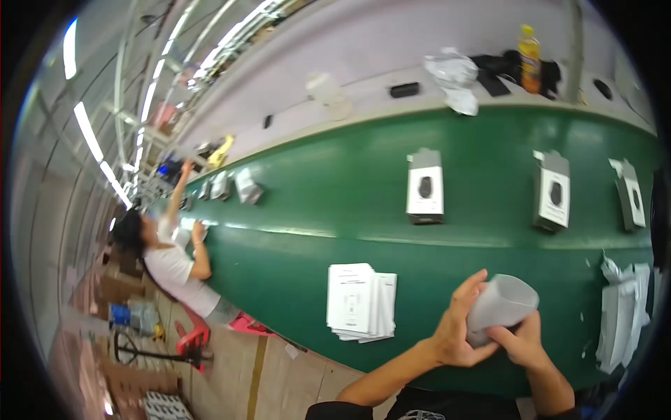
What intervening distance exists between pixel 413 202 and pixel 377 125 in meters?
0.361

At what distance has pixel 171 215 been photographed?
127.1cm

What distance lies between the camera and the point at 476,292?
19.4 centimetres

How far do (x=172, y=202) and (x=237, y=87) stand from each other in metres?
0.931

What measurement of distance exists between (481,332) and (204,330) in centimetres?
285.7

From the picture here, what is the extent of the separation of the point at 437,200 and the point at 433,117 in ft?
0.968

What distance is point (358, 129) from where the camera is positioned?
2.299 ft

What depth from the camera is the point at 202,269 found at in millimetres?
807

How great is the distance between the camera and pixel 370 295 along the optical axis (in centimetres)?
38.3

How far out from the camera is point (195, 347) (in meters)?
1.655

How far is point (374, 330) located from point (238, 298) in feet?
2.193

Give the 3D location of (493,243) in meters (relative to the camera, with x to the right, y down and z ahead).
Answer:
(0.325, 0.050, 0.368)

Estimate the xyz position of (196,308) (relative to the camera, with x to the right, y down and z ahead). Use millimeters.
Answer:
(-809, 500, 938)

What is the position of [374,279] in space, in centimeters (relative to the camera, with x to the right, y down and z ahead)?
(6.7, 11.6, 40.0)

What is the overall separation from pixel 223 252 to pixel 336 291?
2.196 ft

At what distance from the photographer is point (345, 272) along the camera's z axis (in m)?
0.435

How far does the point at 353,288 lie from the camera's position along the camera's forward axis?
0.411 metres

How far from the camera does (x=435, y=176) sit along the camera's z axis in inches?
16.43
